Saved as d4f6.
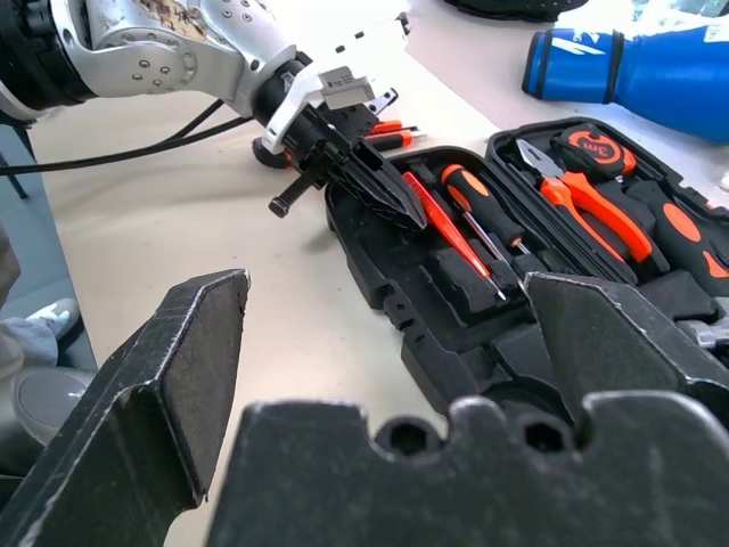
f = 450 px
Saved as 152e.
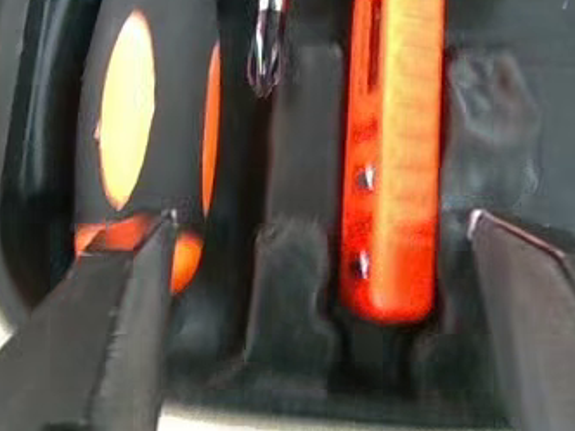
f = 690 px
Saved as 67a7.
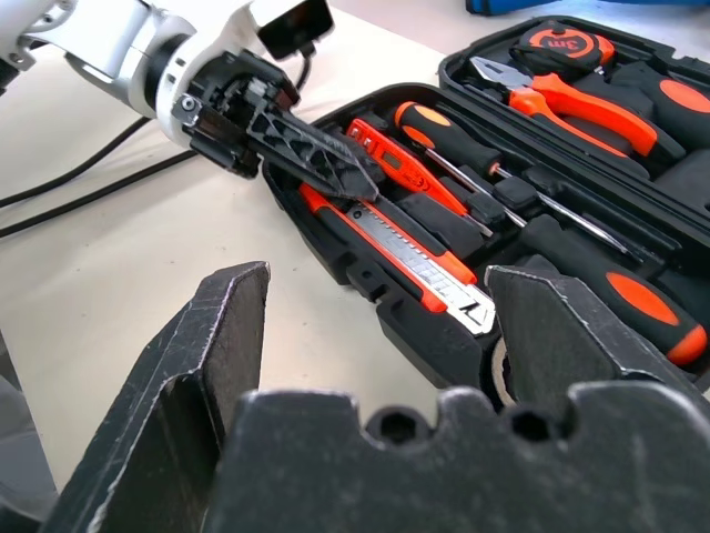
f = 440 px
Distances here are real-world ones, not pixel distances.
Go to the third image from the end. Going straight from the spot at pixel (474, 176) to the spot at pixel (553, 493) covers 31.1 cm.
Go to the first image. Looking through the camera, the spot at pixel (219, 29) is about 25.2 cm away.
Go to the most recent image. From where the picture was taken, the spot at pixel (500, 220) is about 22.4 cm away.
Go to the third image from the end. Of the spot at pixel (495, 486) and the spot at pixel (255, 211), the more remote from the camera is the spot at pixel (255, 211).
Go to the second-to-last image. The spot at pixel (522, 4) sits 13.2 cm from the camera.
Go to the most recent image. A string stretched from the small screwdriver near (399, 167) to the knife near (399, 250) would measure 6.4 cm.
